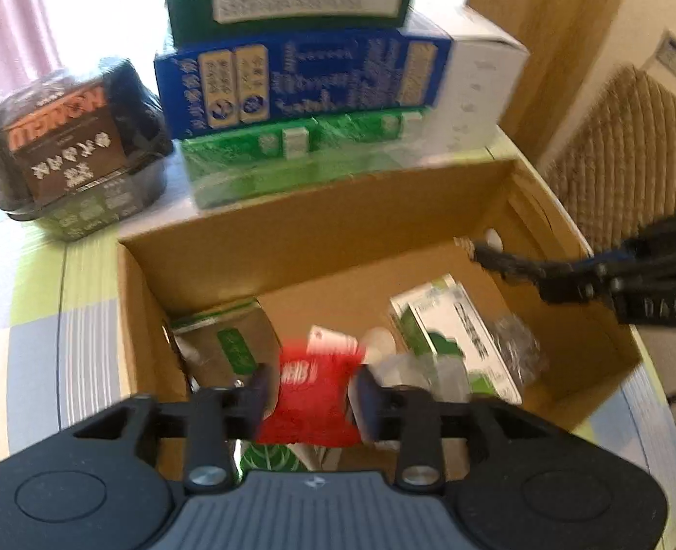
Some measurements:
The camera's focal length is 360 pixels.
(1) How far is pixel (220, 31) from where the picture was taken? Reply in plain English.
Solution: Somewhere near 22.3 cm.
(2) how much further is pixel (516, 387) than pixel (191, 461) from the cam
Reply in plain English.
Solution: About 20.2 cm.
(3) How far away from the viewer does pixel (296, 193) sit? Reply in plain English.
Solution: Approximately 23.4 cm.
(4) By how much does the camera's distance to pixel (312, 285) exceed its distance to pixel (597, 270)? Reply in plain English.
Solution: Looks like 19.1 cm.
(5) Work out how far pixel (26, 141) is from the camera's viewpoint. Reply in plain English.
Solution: Around 20.6 cm.
